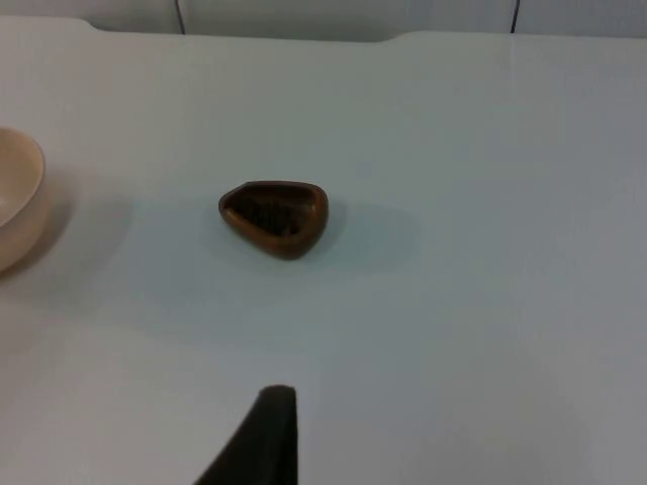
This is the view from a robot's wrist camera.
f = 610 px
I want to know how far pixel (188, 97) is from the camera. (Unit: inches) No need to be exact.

26 inches

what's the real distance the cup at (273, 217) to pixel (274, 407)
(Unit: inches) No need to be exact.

17 inches

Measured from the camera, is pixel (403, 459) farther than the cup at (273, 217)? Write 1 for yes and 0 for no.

0

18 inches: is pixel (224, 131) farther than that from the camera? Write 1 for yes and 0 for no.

1

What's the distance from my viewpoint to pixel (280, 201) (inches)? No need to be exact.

21 inches

